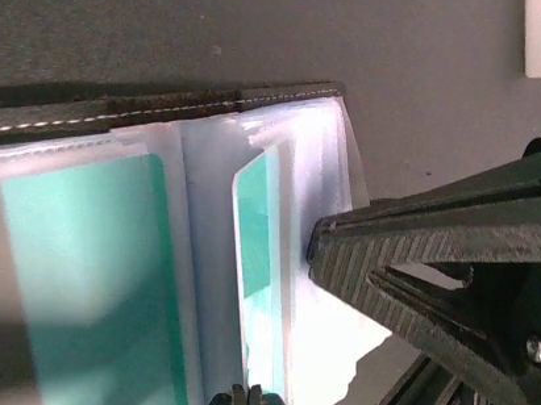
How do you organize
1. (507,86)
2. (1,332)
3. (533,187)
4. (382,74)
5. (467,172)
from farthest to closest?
(507,86)
(467,172)
(382,74)
(533,187)
(1,332)

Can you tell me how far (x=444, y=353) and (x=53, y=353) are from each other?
10.3 centimetres

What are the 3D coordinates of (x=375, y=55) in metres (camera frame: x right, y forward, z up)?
(0.039, 0.199, 0.054)

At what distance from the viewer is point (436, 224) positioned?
13.1 centimetres

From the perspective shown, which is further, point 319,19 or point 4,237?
point 319,19

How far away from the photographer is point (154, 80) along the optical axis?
0.360 feet

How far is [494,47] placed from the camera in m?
0.34

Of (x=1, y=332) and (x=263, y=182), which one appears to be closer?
(x=1, y=332)

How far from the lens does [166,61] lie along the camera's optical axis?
112 millimetres

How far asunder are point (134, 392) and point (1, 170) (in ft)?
0.17

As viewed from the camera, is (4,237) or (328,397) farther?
(328,397)

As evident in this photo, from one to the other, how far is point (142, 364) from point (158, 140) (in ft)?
0.15

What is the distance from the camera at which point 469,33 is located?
295 millimetres

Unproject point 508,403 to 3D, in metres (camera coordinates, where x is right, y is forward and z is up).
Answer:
(0.065, 0.140, -0.055)

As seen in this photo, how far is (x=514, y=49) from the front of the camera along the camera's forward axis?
390mm

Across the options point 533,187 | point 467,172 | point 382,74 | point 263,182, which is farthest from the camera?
point 467,172

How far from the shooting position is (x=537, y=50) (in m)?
0.41

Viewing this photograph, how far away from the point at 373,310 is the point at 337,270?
1.6 centimetres

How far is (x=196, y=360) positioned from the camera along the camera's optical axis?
0.385 ft

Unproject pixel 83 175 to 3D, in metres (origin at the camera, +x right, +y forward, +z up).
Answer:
(-0.034, 0.091, 0.005)

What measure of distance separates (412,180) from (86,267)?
177mm

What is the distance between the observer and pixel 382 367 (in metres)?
0.23

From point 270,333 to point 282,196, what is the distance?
1.40 inches
